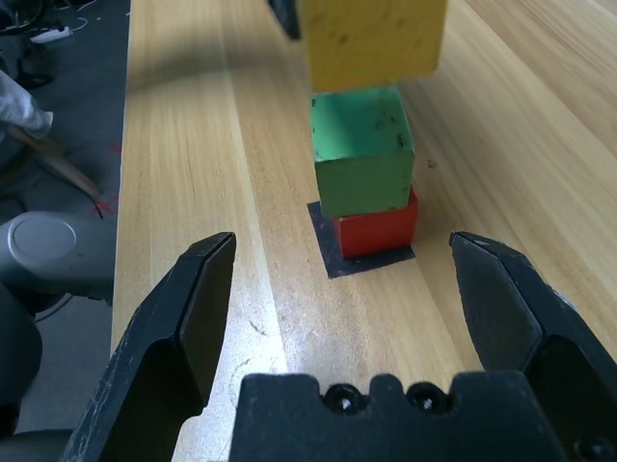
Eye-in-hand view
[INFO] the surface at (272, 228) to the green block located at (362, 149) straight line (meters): 0.094
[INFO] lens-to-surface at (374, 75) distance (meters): 0.115
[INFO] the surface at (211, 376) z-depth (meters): 0.098
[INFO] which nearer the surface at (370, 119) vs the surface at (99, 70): surface at (370, 119)
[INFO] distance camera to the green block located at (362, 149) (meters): 0.150
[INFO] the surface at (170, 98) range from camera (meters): 0.310
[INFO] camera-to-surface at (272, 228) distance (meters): 0.228
